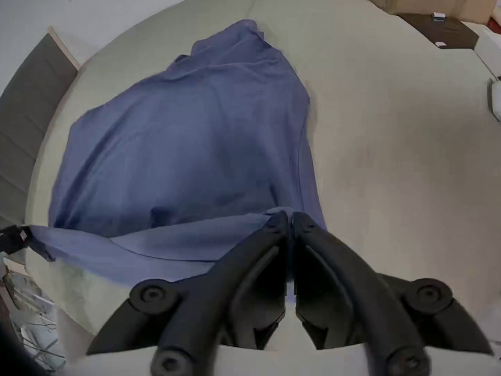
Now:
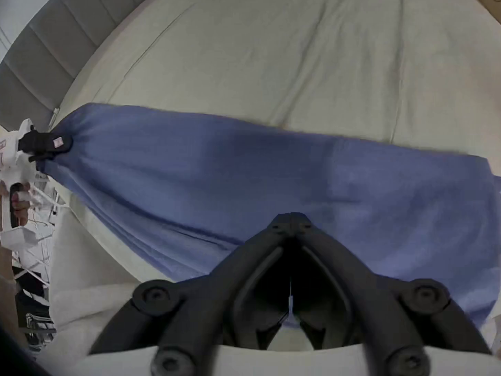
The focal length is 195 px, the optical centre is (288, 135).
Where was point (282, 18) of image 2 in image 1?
[125, 127]
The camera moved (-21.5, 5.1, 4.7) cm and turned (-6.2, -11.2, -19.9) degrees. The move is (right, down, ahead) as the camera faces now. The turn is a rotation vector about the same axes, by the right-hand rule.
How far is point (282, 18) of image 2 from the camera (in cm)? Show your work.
In image 1: (125, 127)
Lens distortion: too large to triangulate
Depth ~ 28.9 cm
